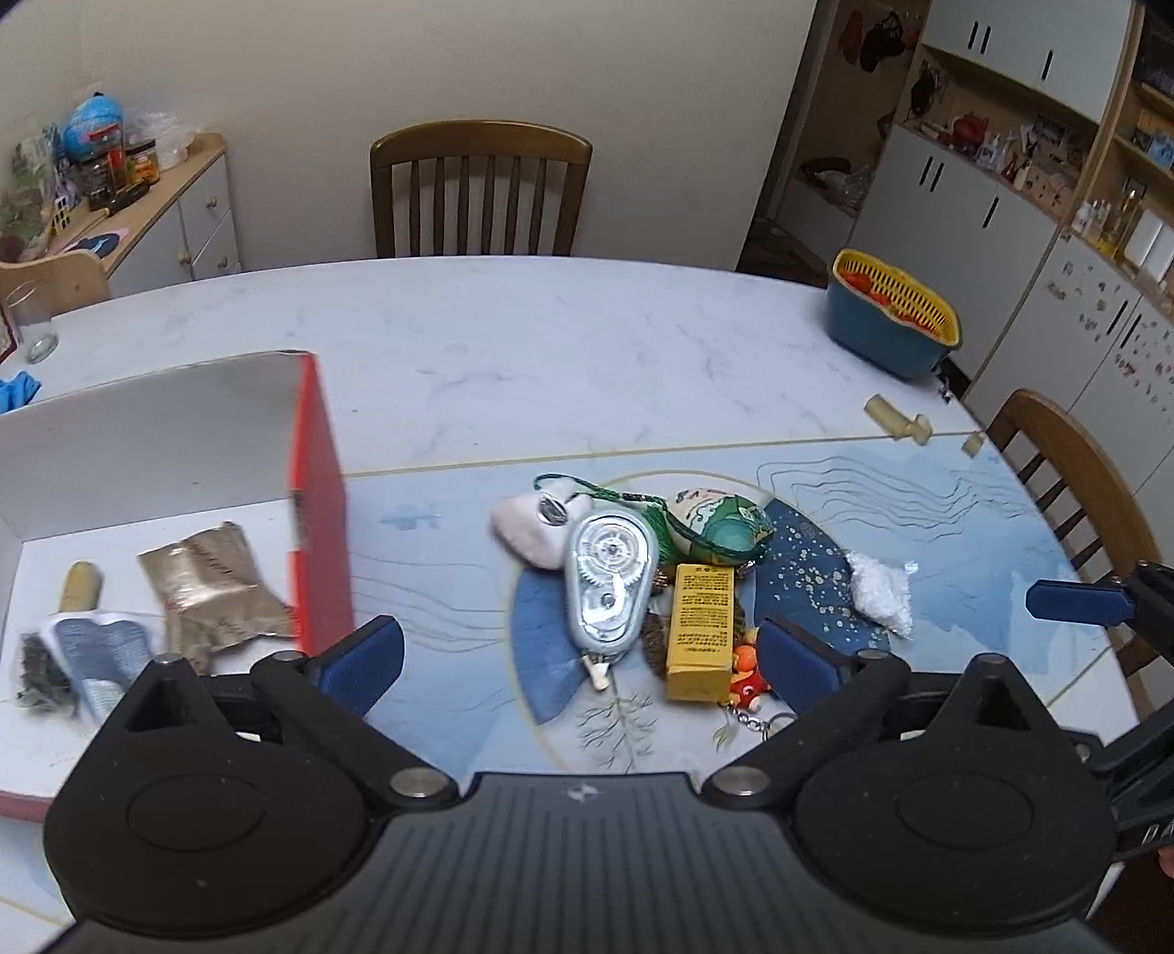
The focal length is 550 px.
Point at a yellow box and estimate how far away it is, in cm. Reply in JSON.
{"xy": [701, 632], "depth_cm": 25.7}
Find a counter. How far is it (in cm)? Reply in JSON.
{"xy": [514, 353], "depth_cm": 44.8}
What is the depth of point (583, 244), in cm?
124.7
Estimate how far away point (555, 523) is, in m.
0.306
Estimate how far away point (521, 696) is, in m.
0.264
